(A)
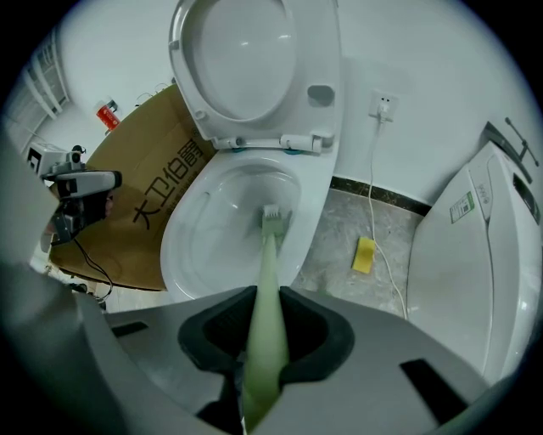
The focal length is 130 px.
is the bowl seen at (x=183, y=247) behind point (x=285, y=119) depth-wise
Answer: yes
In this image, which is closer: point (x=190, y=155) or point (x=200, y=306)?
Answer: point (x=200, y=306)
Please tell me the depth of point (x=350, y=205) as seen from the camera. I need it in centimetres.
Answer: 59.1 cm
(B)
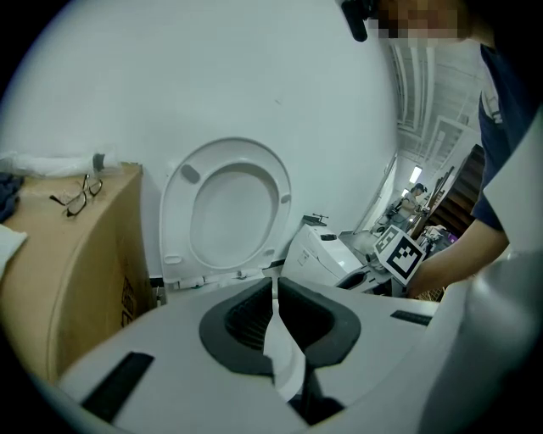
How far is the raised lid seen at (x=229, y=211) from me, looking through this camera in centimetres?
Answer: 31.1 cm
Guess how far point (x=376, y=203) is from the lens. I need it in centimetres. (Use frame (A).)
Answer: 55.9 cm
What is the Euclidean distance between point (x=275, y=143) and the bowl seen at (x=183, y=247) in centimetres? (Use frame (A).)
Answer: 34.4 cm
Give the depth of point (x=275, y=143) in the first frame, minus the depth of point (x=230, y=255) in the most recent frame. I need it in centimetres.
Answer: -9.7 cm
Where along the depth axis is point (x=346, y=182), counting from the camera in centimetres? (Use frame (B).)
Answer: 113.3 cm
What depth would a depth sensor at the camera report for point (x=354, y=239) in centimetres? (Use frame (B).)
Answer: 270.2 cm
